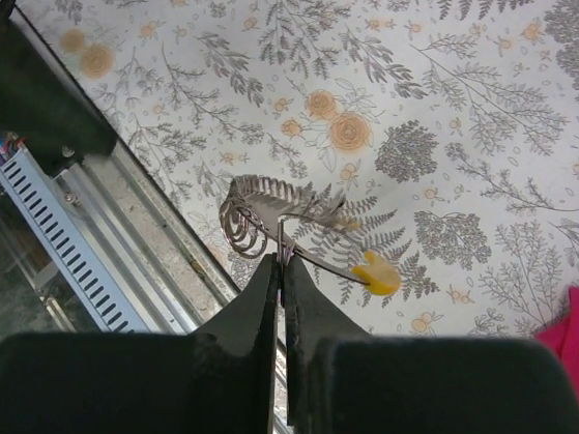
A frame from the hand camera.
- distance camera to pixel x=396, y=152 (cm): 39.3
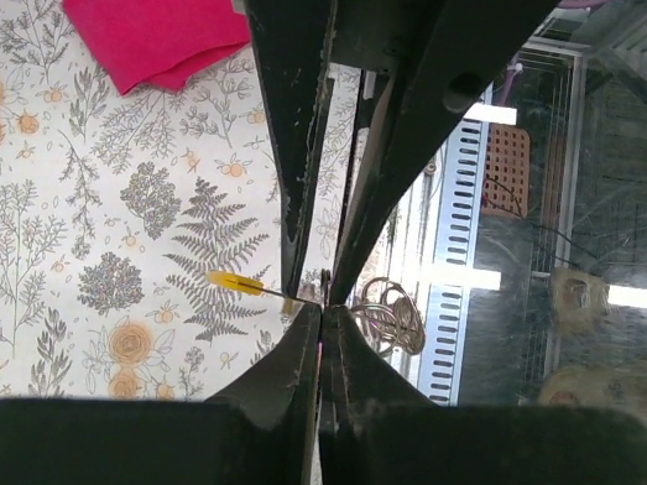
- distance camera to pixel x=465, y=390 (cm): 45.6
